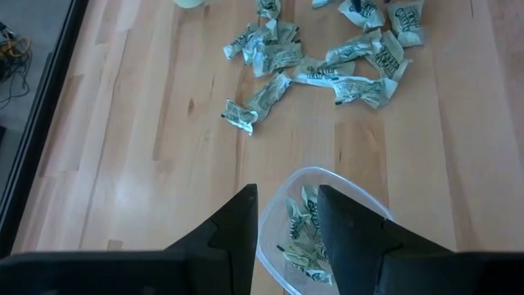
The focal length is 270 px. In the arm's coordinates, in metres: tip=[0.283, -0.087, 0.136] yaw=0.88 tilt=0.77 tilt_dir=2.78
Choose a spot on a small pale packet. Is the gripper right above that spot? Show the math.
Small pale packet: at (404, 11)
Spot straight below the gripper: (323, 226)
Gap right in the image ≈ 0.093 m
Gap up in the image ≈ 0.189 m
Image right, in the arm's axes = (cos(yaw), sin(yaw)) = (cos(0.88), sin(0.88)) = (0.637, 0.771)
Image up, in the arm's axes = (-sin(yaw), cos(yaw)) = (-0.771, 0.637)
Move = gap right × image right + gap up × image up = 0.093 × (0.637, 0.771) + 0.189 × (-0.771, 0.637) = (-0.086, 0.192) m
New position = tip + move = (0.283, -0.087) + (-0.086, 0.192) = (0.197, 0.105) m
Distance to move = √((-0.086)² + 0.192²) = 0.210 m
Lined up (within 0.02 m)? 0.210 ≥ 0.02, so no
